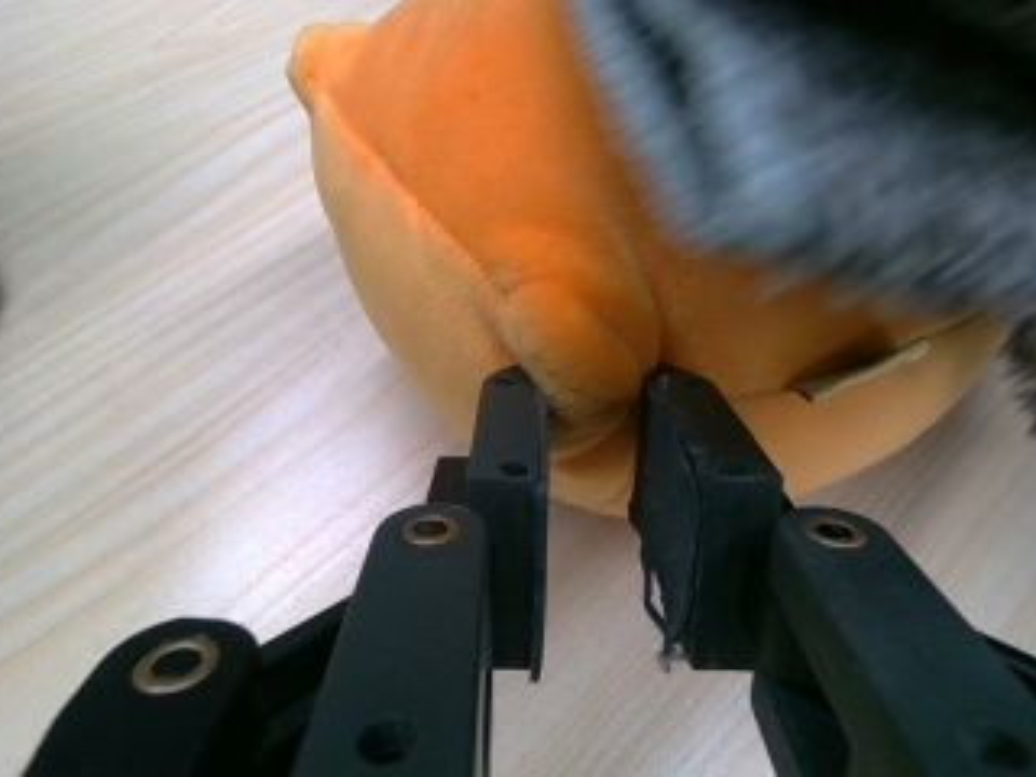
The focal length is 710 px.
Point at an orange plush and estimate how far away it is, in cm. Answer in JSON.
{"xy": [516, 267], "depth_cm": 9.8}
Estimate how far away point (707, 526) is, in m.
0.08
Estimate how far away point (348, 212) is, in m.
0.12
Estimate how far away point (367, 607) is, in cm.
6.1
